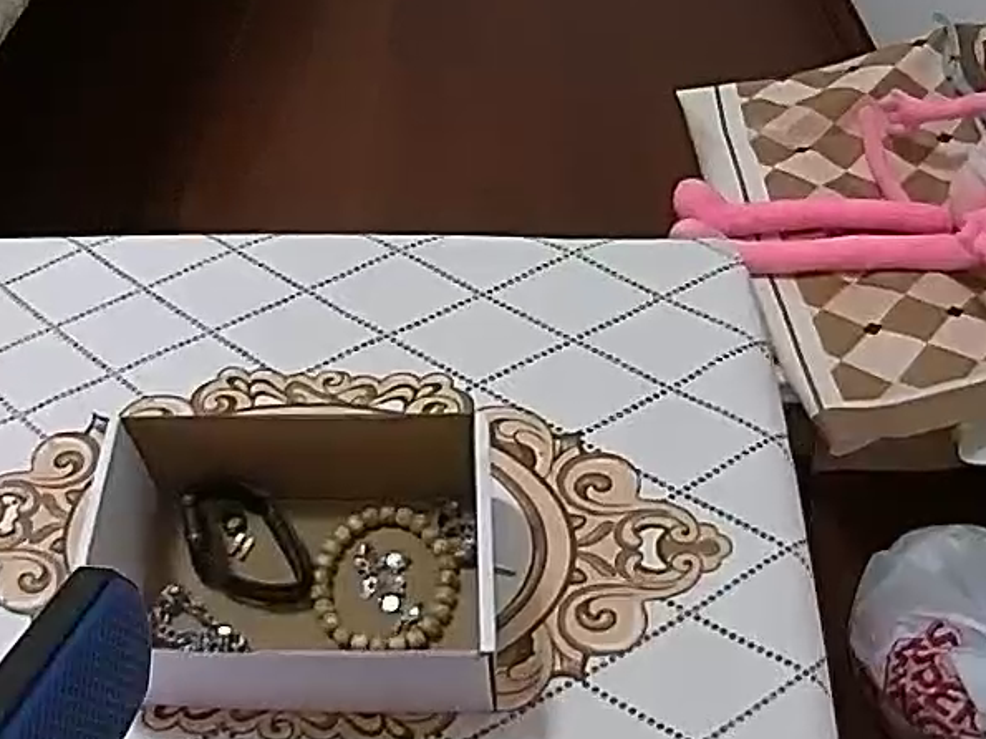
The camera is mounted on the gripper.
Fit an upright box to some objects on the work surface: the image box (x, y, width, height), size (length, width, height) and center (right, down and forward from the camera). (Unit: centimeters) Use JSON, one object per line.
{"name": "open cardboard box", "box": [66, 409, 431, 305], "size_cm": [19.0, 13.6, 7.0], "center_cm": [-9.5, 9.2, 46.3]}

